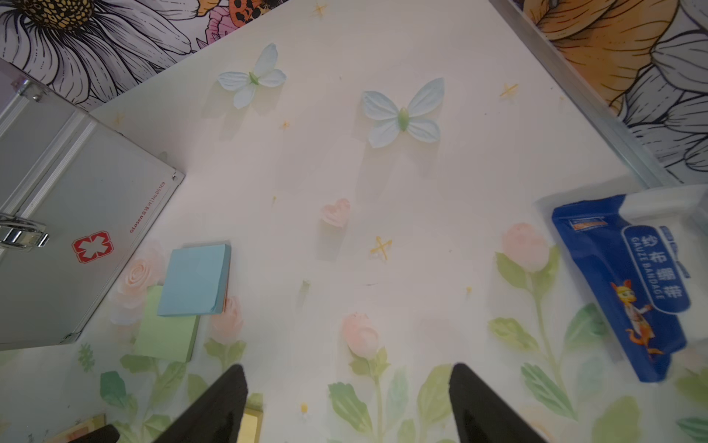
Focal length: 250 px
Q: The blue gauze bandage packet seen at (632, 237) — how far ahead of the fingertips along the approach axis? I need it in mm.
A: Approx. 126 mm.
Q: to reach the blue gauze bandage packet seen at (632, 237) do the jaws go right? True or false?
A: True
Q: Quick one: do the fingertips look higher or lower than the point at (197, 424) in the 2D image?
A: Higher.
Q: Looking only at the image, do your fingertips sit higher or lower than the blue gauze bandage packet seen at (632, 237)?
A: Lower.
